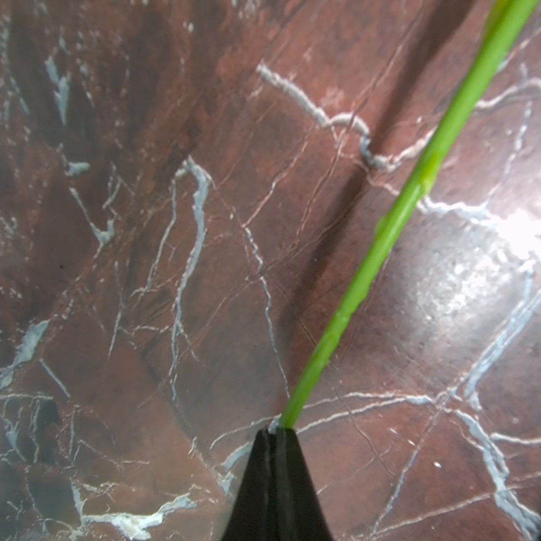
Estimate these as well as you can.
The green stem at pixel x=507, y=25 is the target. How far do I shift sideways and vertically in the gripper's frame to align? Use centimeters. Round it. Right: 5 cm, up: 10 cm.
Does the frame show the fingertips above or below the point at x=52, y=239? Below.
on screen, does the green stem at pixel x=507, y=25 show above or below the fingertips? Above.
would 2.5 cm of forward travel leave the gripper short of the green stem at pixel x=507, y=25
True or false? False.
